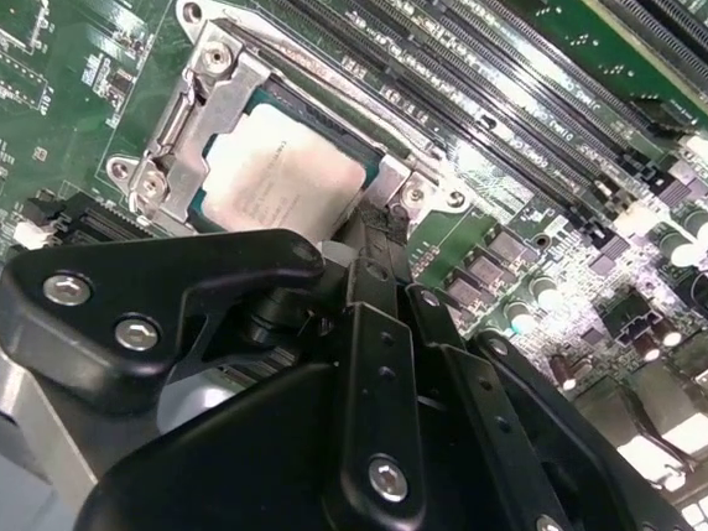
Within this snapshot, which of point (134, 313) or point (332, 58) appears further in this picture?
point (332, 58)

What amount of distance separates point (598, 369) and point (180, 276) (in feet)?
0.530

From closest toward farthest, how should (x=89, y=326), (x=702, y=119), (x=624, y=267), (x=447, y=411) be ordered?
(x=89, y=326)
(x=447, y=411)
(x=702, y=119)
(x=624, y=267)

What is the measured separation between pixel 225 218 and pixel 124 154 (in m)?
0.040

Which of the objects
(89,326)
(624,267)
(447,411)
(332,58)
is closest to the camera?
(89,326)

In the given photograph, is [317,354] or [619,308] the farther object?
[619,308]

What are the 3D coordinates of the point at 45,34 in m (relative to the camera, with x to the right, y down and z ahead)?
(-0.091, -0.068, 0.140)

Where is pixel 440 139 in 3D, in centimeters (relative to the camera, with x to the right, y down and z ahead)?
(2.5, -3.7, 14.6)

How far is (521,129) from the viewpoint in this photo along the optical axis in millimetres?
143

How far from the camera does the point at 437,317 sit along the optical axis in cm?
11.9

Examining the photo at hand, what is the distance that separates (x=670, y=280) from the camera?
164 millimetres

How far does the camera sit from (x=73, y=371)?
64 millimetres

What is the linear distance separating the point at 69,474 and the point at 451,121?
0.409 feet

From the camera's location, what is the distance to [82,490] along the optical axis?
0.198 ft

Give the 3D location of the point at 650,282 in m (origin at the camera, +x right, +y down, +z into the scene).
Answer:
(0.098, 0.006, 0.165)

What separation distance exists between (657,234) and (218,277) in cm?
13.9

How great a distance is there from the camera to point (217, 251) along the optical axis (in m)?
0.094

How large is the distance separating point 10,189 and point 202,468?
0.508 ft

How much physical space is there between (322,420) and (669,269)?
14.1cm

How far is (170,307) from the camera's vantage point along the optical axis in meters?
0.076

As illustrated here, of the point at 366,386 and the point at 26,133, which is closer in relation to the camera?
the point at 366,386

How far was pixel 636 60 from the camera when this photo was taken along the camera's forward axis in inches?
4.24

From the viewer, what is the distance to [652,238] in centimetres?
15.8
